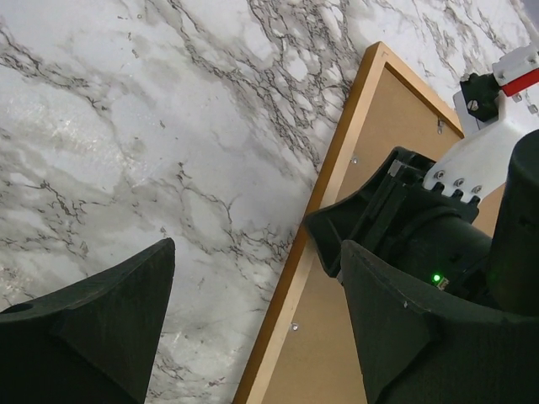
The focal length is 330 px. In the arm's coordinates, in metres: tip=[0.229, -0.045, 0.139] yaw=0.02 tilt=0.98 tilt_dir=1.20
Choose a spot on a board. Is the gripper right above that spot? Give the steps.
Board: at (307, 364)
Spot straight below the gripper: (183, 229)
Error right in the picture ≈ 0.117 m
Error up in the picture ≈ -0.132 m
Picture right, in the arm's axes = (cos(yaw), sin(yaw)) = (cos(0.02), sin(0.02)) = (1.000, 0.020)
Picture up, in the arm's axes = (-sin(yaw), cos(yaw)) = (-0.020, 1.000)
Move = error right × picture right + error up × picture up = 0.117 × (1.000, 0.020) + (-0.132) × (-0.020, 1.000) = (0.120, -0.130) m
Target = tip + move = (0.229, -0.045) + (0.120, -0.130) = (0.349, -0.175) m
Distance to move = √(0.120² + (-0.130)²) = 0.177 m
Lined up (within 0.02 m)? 0.177 ≥ 0.02, so no
